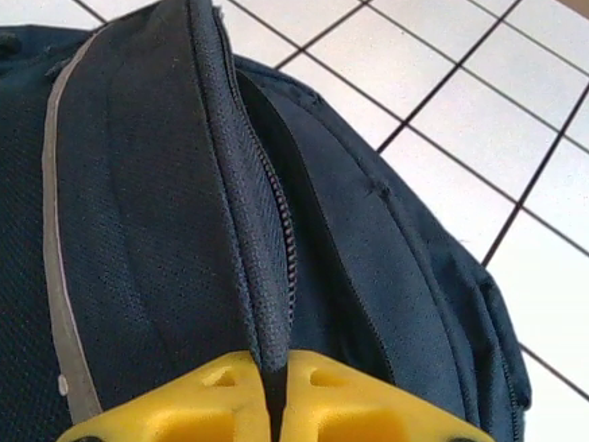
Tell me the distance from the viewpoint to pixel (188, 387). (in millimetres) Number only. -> 77
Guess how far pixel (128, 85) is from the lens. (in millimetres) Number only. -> 138
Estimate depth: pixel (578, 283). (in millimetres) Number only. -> 369
